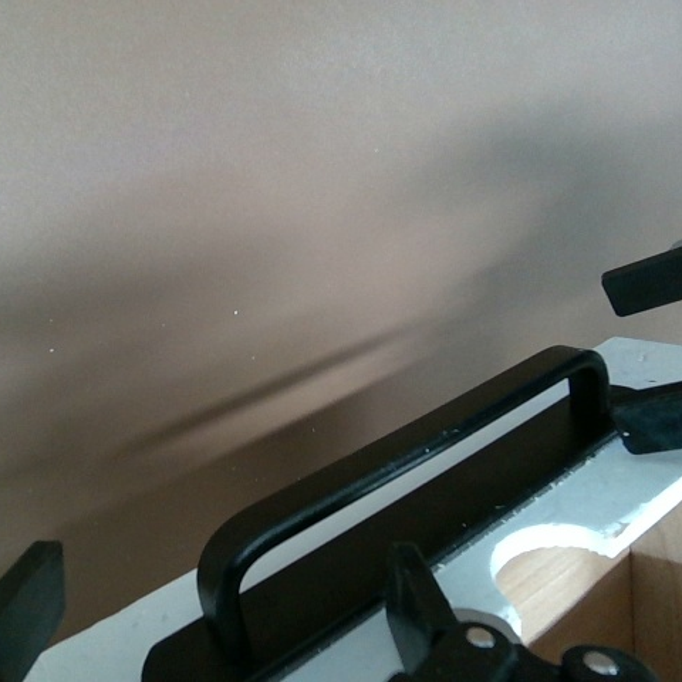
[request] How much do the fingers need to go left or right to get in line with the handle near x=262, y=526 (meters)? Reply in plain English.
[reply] It comes to 0.010 meters to the right.
